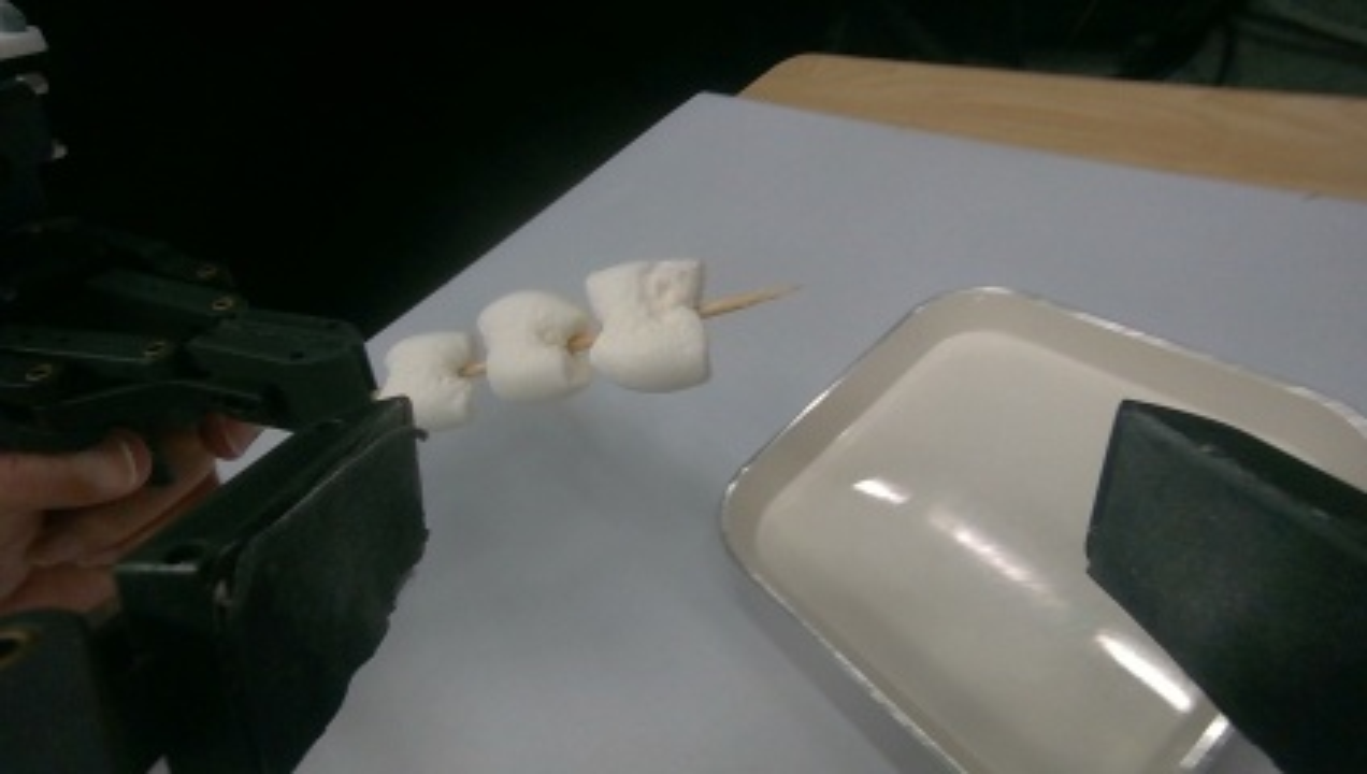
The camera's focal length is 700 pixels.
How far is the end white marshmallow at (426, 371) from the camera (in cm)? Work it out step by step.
Actual size ≈ 2.1 cm
Edge pixels: (422, 426), (430, 333)
Size in the image = sqrt((430 - 422)^2 + (426 - 333)^2) = 93 px
Depth = focal length * actual size / size in the image = 700 * 2.1 / 93 = 15.8 cm
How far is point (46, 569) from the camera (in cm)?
20.5
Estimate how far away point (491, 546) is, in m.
0.310
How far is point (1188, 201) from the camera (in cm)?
29.0
